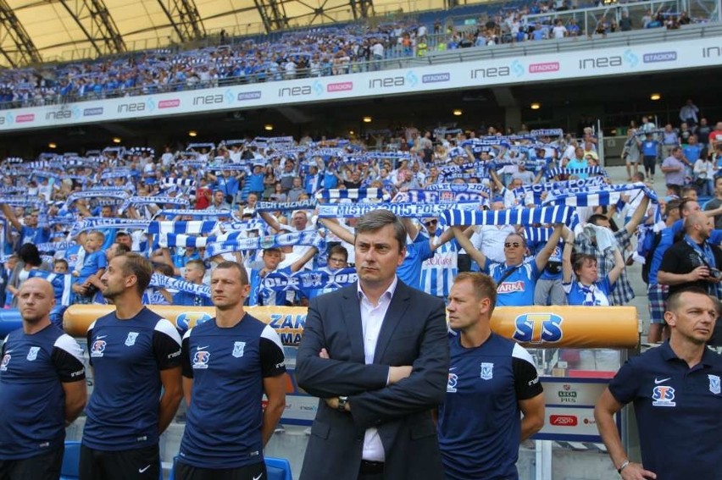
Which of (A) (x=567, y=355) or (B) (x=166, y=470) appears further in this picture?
(B) (x=166, y=470)

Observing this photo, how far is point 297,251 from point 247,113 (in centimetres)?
2473

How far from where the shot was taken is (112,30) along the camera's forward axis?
41.5 m

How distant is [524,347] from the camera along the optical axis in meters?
3.91

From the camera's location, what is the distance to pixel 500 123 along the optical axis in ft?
99.2

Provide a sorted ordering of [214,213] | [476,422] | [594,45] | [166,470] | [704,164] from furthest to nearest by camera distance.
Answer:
[594,45] > [704,164] > [214,213] > [166,470] > [476,422]

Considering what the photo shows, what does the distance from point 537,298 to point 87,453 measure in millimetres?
4212

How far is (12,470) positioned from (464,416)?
8.93 feet

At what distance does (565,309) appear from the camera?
3916 mm

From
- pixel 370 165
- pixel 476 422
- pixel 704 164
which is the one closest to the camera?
pixel 476 422

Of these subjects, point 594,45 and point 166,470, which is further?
point 594,45

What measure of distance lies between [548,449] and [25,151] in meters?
39.3

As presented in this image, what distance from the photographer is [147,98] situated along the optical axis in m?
30.2

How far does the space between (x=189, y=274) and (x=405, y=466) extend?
5.37 metres

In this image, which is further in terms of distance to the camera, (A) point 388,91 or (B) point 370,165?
(A) point 388,91

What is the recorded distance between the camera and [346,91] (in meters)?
26.9

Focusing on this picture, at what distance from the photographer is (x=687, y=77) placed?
26125 millimetres

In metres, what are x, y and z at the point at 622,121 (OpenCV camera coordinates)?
(11.51, -5.22, 28.55)

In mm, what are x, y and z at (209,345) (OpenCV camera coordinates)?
(-878, 615, 3762)

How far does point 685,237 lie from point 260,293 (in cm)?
425

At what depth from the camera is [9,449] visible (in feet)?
12.7

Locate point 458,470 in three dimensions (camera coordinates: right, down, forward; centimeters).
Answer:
(50, 117, 330)

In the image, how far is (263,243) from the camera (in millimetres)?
7633
